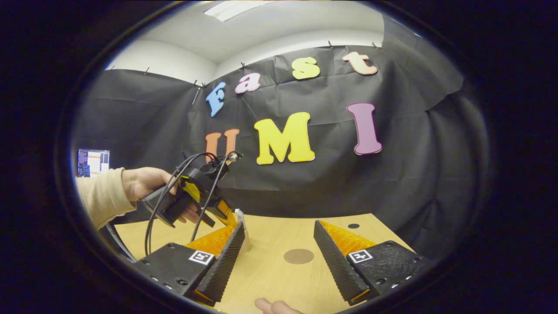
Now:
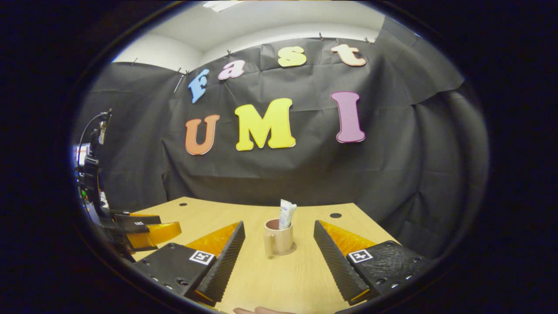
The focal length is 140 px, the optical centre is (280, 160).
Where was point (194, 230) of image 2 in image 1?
hidden
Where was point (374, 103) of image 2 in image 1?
[388, 112]
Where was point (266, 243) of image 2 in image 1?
[286, 254]
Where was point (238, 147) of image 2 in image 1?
[258, 161]
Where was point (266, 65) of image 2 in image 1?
[281, 78]
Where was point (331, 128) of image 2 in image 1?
[349, 141]
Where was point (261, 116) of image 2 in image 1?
[280, 130]
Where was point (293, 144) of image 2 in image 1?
[312, 157]
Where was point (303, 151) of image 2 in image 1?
[322, 164]
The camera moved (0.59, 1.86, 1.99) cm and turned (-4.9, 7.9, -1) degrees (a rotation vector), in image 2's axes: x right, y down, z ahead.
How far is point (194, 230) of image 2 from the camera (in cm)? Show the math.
Same point in image 1: hidden, so can't triangulate
Depth by eye ~ 40.0 cm
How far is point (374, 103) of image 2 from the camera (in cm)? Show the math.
Same point in image 1: (388, 112)
Lens distortion: too large to triangulate
Depth by eye ~ 56.1 cm
